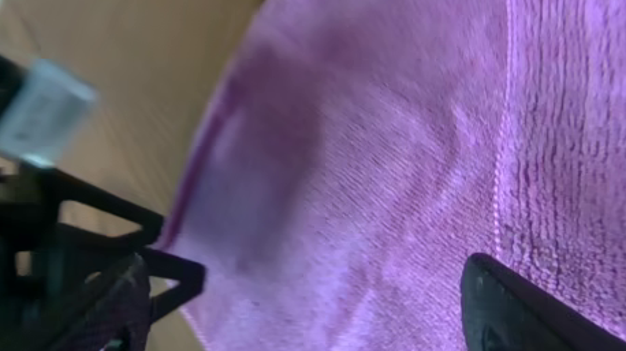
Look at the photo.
- Please estimate how far the cloth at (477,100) lies ahead of the gripper tips along its pointing axis. Use a full sentence.
- The forward offset of the cloth from the gripper's fingertips along the tool axis is 96 millimeters.
- For alignment with the cloth, how should the TCP move across and up or down in its own frame? Use a full sentence.
- In its own frame, the gripper should go toward the cloth by 72 millimeters right and 7 millimeters up.
